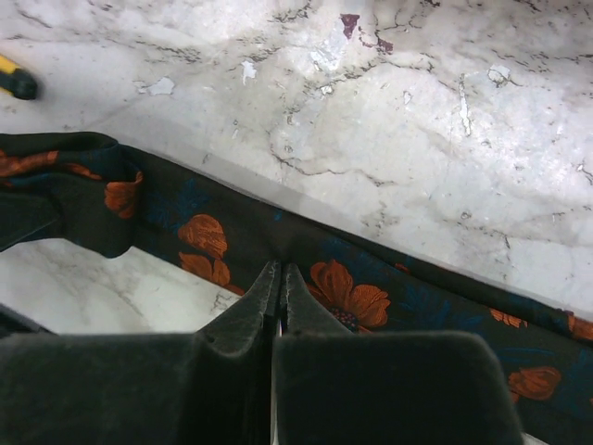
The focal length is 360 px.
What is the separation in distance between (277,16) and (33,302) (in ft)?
0.662

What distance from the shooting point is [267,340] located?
7.9 centimetres

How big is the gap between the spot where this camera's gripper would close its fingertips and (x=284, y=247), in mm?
15

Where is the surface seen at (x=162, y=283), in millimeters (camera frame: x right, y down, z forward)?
(-71, 30, 187)

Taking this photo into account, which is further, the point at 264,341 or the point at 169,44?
the point at 169,44

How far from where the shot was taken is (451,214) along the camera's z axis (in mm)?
154

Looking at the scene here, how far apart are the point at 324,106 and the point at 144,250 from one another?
0.112 m

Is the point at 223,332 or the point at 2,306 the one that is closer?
the point at 223,332

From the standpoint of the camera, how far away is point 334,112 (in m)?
0.154

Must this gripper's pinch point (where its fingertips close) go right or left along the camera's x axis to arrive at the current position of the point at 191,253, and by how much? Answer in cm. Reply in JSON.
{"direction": "left", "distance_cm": 4.5}

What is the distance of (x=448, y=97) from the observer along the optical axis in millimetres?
144

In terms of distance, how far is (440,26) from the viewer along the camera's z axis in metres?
0.140

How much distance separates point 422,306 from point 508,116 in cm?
8.4

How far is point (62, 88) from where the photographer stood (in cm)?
17.3

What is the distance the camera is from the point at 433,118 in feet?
0.482

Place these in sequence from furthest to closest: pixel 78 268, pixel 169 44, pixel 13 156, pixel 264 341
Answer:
pixel 78 268
pixel 169 44
pixel 13 156
pixel 264 341

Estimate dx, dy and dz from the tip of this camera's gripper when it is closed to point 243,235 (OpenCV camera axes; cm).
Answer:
(-1.9, -1.5, 1.3)

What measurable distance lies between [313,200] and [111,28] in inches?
4.75

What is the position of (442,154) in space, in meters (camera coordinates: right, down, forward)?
(0.059, -0.029, 0.149)

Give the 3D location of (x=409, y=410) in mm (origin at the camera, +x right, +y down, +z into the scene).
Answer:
(9, 15, 29)

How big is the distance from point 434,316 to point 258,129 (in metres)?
0.112

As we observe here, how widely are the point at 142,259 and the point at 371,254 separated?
11.5cm

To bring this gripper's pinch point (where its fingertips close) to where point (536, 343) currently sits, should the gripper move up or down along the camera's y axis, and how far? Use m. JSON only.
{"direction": "down", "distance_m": 0.029}

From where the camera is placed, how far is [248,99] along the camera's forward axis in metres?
0.159

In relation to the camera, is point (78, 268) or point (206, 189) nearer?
point (206, 189)

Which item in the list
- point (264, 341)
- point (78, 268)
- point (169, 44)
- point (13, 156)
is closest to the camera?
point (264, 341)

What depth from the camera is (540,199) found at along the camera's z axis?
14.6cm
